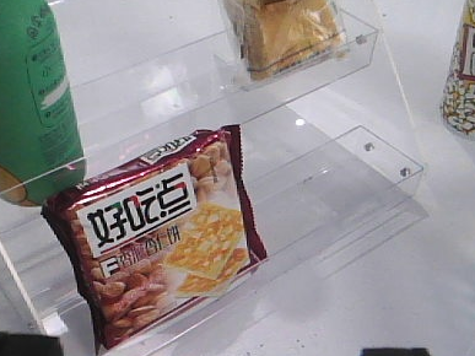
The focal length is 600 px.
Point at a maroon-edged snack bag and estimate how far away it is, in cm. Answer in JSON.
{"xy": [158, 233], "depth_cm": 39.9}
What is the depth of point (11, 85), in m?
0.33
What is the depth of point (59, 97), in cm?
35.9
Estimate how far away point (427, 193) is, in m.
0.55
